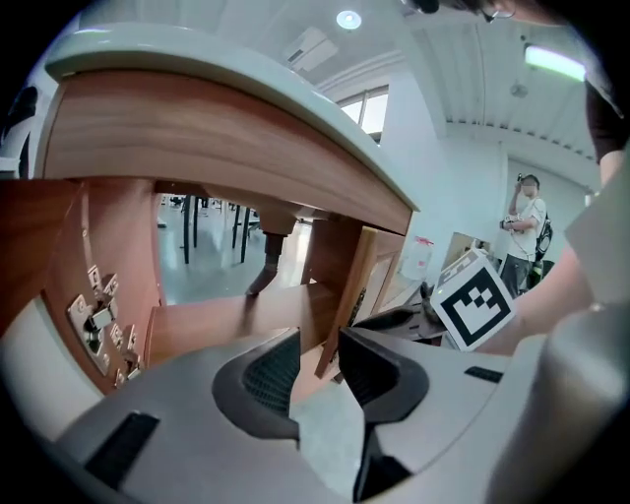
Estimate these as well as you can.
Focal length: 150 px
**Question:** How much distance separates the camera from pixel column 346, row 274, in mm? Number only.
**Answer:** 527

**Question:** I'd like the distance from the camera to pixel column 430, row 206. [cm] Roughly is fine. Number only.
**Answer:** 210

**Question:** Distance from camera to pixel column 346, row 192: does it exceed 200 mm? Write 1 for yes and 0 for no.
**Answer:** 0

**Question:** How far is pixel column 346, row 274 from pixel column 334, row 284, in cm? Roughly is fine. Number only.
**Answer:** 7

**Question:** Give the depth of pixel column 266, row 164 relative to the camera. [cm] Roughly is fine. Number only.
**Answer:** 10

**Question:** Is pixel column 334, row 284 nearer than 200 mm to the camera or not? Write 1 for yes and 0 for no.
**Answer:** 0

